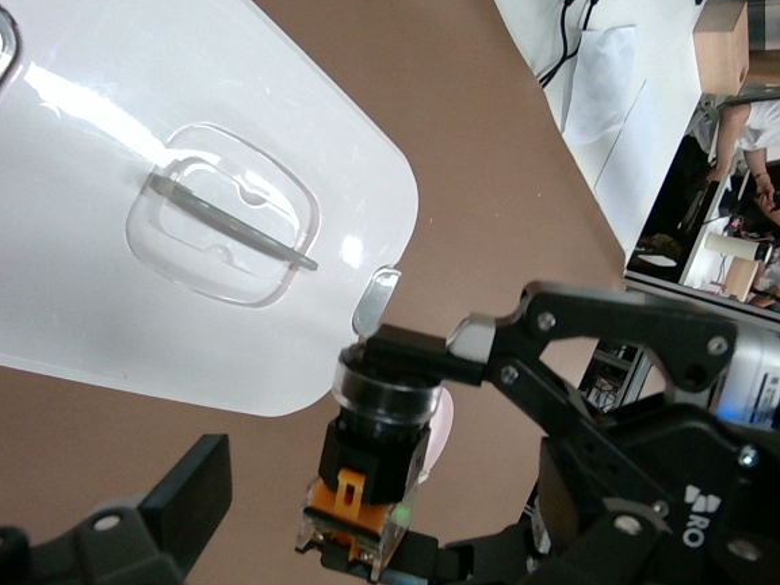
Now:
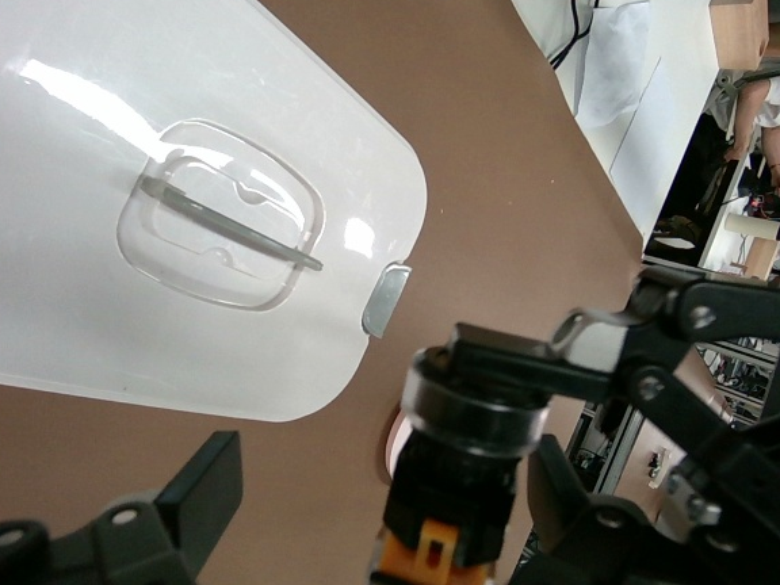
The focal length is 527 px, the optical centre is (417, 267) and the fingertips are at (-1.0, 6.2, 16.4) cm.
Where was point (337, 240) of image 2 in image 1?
[332, 242]
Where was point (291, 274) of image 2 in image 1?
[287, 273]
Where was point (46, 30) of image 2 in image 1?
[72, 36]
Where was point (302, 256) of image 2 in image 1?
[298, 256]
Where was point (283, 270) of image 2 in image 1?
[280, 269]
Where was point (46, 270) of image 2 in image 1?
[59, 261]
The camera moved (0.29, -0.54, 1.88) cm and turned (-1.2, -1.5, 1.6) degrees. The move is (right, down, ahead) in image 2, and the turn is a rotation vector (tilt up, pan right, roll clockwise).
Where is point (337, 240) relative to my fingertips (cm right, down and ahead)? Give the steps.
In image 1: (332, 242)
Lens distortion: small
With the camera's turn undone = (332, 242) rotated by (1.2, 1.5, -1.6) degrees = (345, 233)
Disparity in x = 345 - 337 = 8 px, too small to triangulate
Estimated depth: about 37.4 cm
Right of the camera = (x - centre x) * depth / focal length = (337 - 417) * 37.4 / 527 = -5.7 cm
Down from the camera = (y - centre y) * depth / focal length = (240 - 267) * 37.4 / 527 = -1.9 cm
From the fingertips = (right, down, depth) - fingertips = (-5.7, -1.9, 37.4) - (-1.0, 6.2, 16.4) = (-4.7, -8.1, 21.0) cm
Is that point where the fingertips would close? no
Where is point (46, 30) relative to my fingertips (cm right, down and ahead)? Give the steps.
In image 1: (72, 36)
Lens distortion: small
With the camera's turn undone = (72, 36) rotated by (1.2, 1.5, -1.6) degrees = (82, 36)
Disparity in x = 82 - 46 = 36 px
Pixels from centre = 82 - 417 = -335 px
Depth = (focal length * move right - pixels from centre * move ahead) / disparity = (527 * 0.29 - (-335) * 1.88) / 36 = (152.83 - (-629.8)) / 36 = 782.63 / 36 = 21.7 cm
Right of the camera: about -15.4 cm
Down from the camera: about -9.9 cm
From the fingertips = (right, down, depth) - fingertips = (-15.4, -9.9, 21.7) - (-1.0, 6.2, 16.4) = (-14.4, -16.1, 5.3) cm
Is that point where the fingertips would close? no
